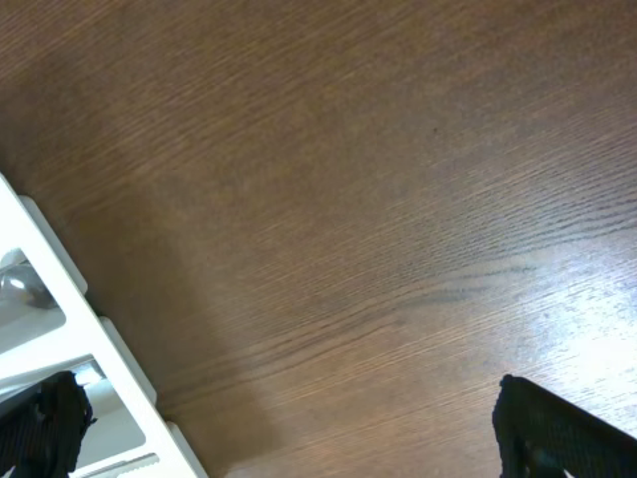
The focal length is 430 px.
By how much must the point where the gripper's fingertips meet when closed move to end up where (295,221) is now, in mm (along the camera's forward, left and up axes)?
(207, 10, 47)

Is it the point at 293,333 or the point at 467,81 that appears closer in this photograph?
the point at 467,81

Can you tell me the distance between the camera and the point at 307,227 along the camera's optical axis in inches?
11.91

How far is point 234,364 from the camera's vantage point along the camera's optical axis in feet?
1.109

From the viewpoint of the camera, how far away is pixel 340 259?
0.307 meters

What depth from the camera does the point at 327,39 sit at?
0.268 meters

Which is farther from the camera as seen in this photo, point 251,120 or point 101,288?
point 101,288

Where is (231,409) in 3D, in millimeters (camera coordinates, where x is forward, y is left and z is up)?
(350, 72, -141)

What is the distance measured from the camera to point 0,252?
31.7 centimetres

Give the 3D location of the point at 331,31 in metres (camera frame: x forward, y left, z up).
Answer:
(0.267, -0.007, 0.129)

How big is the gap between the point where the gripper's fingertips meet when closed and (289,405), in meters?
0.269

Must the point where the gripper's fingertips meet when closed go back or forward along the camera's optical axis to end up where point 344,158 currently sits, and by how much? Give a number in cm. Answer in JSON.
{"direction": "forward", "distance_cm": 19.3}

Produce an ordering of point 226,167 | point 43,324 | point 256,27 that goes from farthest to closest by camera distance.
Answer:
point 43,324 > point 226,167 > point 256,27

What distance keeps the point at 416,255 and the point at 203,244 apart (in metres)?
0.152

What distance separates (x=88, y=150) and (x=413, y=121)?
0.228 metres

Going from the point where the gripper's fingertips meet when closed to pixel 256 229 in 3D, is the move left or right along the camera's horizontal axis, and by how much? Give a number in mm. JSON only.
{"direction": "left", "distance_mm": 37}

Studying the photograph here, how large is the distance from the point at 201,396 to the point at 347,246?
0.177m

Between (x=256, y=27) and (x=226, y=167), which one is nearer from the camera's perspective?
(x=256, y=27)

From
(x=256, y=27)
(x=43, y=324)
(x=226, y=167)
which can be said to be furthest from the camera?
(x=43, y=324)

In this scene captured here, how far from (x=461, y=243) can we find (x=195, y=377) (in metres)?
0.230

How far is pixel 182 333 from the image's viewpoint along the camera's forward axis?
334mm

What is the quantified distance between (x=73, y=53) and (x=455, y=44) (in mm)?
251

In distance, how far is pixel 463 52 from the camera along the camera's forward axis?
26.5cm

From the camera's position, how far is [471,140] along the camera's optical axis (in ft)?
0.915

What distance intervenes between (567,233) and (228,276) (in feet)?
0.762

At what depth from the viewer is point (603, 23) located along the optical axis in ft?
0.841

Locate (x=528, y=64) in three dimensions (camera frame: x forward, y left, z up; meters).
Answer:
(0.265, -0.125, 0.104)
